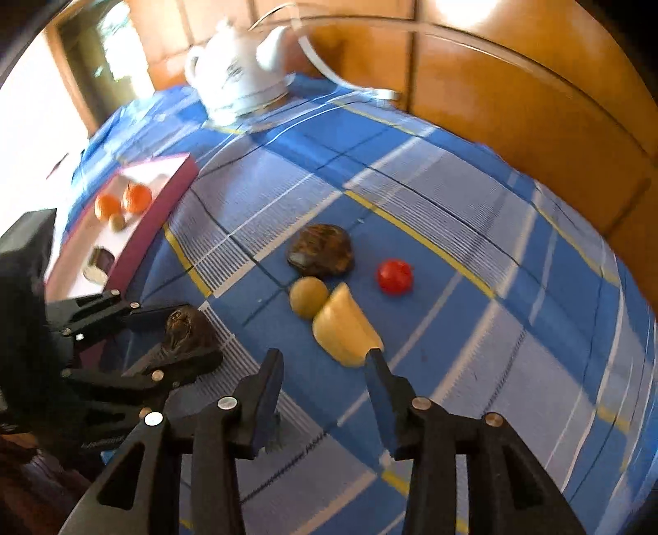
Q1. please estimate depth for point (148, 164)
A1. approximately 0.264 metres

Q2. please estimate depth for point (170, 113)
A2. approximately 0.458 metres

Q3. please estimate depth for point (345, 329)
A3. approximately 0.148 metres

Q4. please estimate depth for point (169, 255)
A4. approximately 0.208 metres

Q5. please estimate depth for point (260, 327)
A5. approximately 0.176 metres

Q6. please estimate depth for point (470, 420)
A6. approximately 0.068 metres

